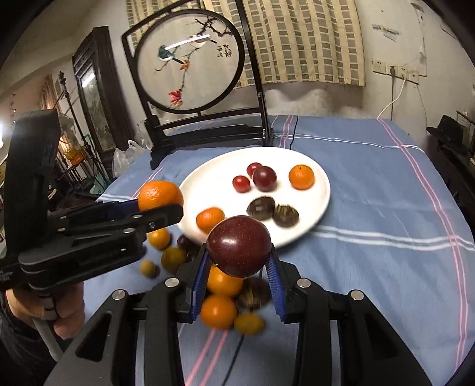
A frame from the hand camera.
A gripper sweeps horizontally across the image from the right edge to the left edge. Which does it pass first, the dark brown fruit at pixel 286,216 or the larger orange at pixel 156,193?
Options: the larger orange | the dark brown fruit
the dark brown fruit
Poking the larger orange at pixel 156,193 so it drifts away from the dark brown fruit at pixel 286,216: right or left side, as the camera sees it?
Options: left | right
right
